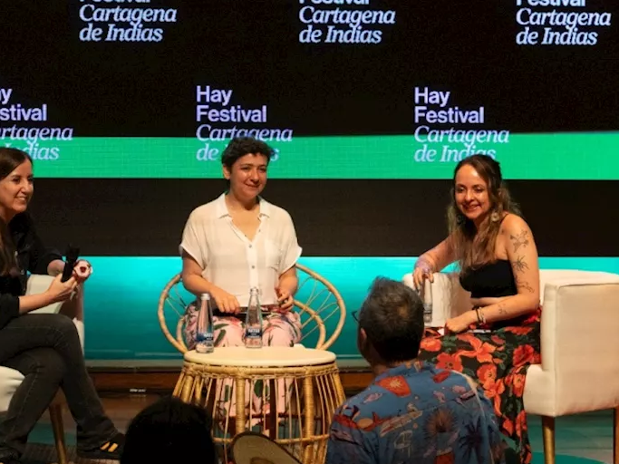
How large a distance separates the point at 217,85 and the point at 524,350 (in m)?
2.23

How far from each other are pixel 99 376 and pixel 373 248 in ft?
5.37

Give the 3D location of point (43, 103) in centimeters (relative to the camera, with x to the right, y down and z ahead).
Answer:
(-130, -63, 673)

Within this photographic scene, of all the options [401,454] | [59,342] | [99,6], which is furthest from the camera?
[99,6]

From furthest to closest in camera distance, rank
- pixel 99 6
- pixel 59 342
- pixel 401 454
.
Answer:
1. pixel 99 6
2. pixel 59 342
3. pixel 401 454

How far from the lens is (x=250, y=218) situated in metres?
5.89

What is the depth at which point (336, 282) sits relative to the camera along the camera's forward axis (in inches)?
301

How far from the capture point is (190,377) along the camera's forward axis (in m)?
4.85

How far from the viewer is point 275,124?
683cm

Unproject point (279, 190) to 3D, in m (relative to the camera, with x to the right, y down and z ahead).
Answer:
(-0.15, -0.20, 6.87)

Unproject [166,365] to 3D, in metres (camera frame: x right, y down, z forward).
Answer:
(-0.77, 0.72, 7.39)

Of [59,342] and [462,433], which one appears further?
[59,342]

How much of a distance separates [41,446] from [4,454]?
34.9 inches

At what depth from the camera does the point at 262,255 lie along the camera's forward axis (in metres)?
5.82

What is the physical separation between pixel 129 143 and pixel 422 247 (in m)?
1.54

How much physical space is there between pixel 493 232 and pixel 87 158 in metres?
2.28

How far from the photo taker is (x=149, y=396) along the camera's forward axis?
7.26 meters

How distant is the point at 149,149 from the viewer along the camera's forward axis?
679 cm

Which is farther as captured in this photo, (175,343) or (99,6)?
(99,6)

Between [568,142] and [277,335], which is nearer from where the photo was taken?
[277,335]

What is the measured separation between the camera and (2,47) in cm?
670

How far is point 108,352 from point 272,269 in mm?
2059

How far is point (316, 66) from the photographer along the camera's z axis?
6.83 m
